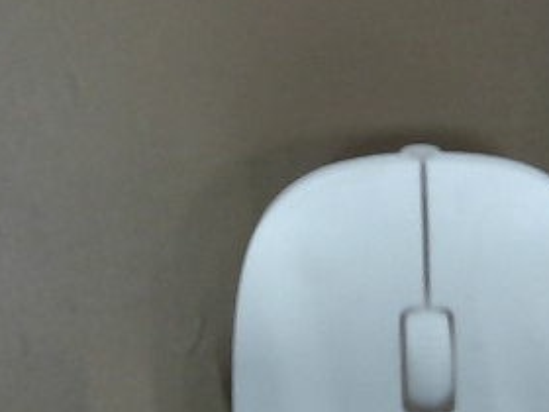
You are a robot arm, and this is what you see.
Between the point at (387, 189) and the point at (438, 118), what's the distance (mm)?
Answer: About 16mm.
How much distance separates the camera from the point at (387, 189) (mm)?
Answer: It's about 129mm away.
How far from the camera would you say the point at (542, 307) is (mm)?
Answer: Roughly 128mm.
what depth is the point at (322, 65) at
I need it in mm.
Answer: I'd say 136mm.
